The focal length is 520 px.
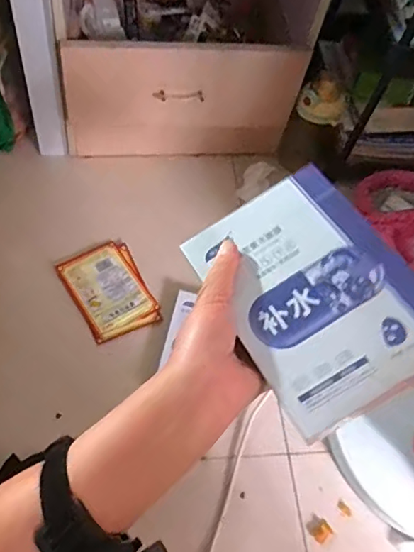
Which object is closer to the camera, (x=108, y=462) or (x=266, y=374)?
(x=108, y=462)

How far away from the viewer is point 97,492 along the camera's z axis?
32.0cm

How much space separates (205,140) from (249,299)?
2.146 feet

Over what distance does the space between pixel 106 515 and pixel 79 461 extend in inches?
1.53

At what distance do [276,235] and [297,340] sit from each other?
8.5 cm

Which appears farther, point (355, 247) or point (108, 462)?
point (355, 247)

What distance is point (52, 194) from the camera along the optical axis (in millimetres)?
1059

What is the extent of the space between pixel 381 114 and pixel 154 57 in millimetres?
415

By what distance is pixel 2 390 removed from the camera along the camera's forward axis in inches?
44.30

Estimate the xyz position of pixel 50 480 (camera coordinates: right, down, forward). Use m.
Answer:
(-0.101, 0.131, 0.327)

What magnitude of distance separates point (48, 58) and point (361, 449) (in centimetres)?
73.6

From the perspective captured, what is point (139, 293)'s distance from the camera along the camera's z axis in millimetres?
842

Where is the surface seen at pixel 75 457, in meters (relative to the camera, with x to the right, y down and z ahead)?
(-0.085, 0.116, 0.328)

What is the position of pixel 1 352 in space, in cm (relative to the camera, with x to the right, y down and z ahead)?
(-46.1, 17.0, 112.2)

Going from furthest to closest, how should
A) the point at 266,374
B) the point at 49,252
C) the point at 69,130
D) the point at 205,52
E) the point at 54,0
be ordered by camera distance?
1. the point at 49,252
2. the point at 69,130
3. the point at 205,52
4. the point at 54,0
5. the point at 266,374

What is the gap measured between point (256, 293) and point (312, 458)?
45.0 cm

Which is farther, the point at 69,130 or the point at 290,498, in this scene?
the point at 69,130

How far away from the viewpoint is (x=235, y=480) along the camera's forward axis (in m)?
0.725

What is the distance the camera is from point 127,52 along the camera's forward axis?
2.556ft

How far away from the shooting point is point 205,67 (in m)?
0.824

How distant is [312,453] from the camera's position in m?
0.757

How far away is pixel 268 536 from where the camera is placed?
697 millimetres

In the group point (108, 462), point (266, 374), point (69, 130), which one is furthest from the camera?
point (69, 130)
